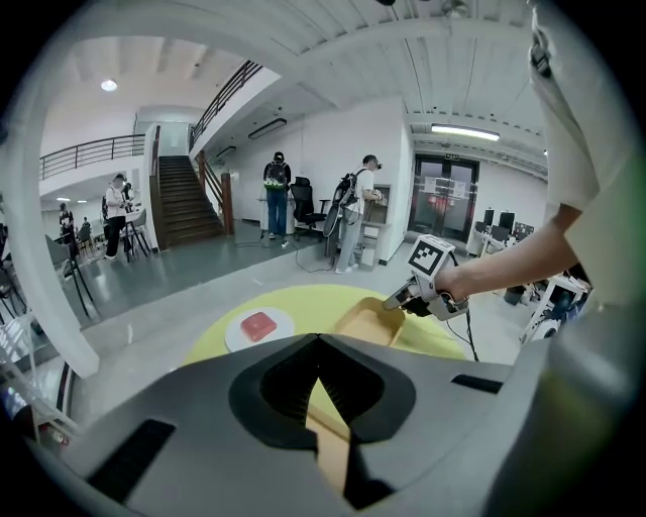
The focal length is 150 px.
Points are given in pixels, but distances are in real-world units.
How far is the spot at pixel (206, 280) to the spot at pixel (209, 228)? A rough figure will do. 213 cm
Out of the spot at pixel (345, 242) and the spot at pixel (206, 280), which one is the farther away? the spot at pixel (345, 242)
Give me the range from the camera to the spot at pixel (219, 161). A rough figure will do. 439 cm
